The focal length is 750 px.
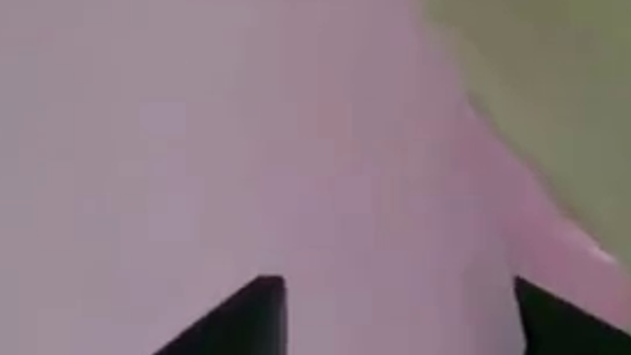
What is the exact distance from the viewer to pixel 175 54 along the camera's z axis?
0.226 metres

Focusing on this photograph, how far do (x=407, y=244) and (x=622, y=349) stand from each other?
12.3 centimetres

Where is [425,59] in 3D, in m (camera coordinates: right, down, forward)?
(0.030, -0.032, 0.207)

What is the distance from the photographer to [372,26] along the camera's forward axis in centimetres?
21.2

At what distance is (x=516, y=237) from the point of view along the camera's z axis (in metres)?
0.195

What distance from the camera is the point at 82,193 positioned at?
22.8cm

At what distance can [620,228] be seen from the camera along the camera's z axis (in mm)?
190

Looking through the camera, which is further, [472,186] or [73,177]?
[73,177]

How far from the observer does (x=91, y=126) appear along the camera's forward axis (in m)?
0.230

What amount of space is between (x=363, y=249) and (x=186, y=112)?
0.216ft

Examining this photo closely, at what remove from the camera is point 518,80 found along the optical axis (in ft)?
0.658

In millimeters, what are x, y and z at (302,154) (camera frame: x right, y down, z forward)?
(-3, -6, 212)

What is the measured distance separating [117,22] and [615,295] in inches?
6.39

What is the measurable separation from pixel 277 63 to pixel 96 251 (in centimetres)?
7.7

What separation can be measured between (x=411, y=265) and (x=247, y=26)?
0.274 feet

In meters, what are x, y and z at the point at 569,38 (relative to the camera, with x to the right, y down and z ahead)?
(0.067, -0.037, 0.198)

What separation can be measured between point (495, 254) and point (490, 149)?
0.028m

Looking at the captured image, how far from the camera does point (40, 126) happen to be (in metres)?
0.234

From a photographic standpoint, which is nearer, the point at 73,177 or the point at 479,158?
the point at 479,158

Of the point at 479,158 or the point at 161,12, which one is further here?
the point at 161,12

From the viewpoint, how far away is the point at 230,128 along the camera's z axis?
0.219 meters
